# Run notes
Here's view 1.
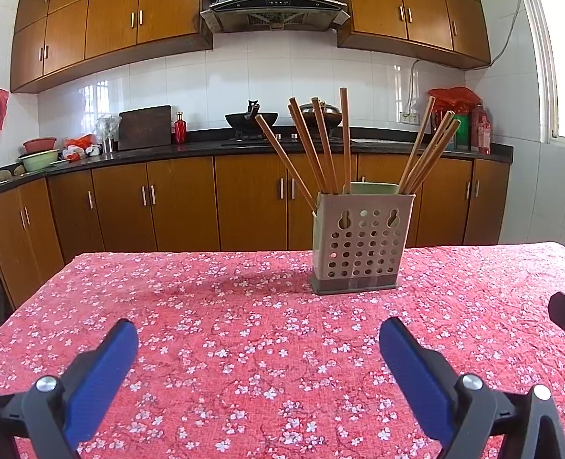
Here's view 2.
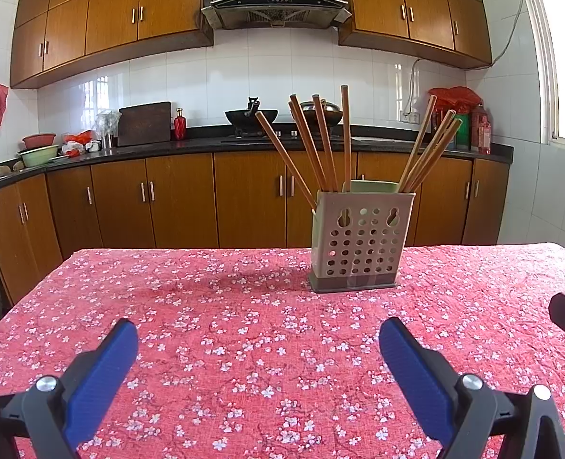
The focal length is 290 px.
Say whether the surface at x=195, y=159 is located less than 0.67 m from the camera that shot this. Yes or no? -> No
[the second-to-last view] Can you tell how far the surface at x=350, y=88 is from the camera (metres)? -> 2.0 m
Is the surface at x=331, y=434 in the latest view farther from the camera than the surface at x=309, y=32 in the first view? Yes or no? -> No
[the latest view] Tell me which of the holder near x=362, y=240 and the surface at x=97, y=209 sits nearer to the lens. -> The holder near x=362, y=240
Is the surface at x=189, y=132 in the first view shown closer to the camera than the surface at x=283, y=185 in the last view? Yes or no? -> No
